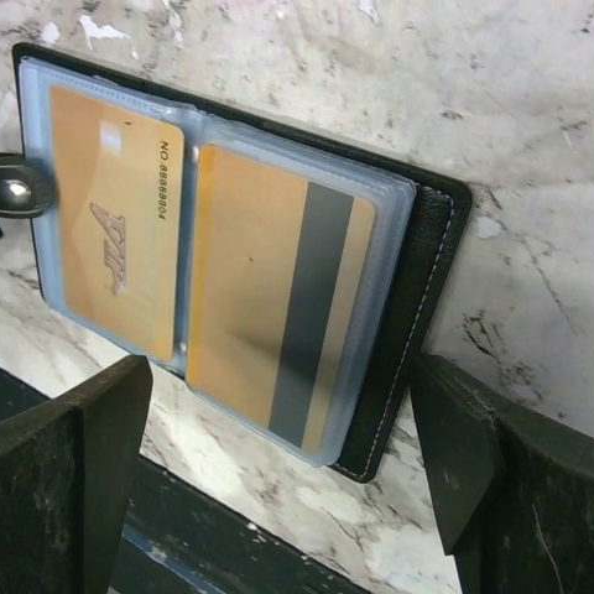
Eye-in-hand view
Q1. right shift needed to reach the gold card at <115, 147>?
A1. No.

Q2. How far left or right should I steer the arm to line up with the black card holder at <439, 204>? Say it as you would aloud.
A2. Right by four centimetres.

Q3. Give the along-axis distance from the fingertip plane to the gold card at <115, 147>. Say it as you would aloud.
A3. Six centimetres.

